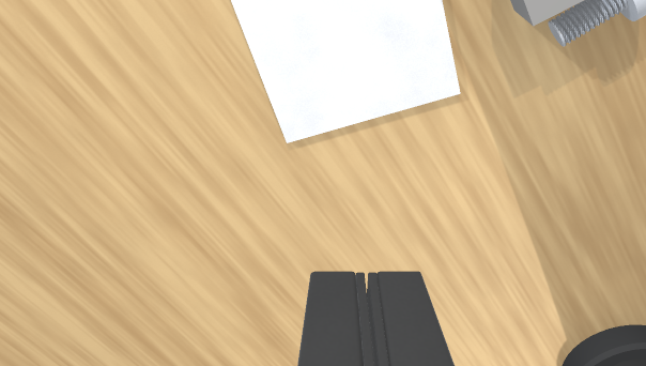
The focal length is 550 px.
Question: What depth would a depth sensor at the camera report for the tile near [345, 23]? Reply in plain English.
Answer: Somewhere near 28.7 cm.

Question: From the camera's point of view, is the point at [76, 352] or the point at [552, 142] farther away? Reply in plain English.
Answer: That's the point at [76, 352].

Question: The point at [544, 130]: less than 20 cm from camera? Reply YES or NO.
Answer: NO

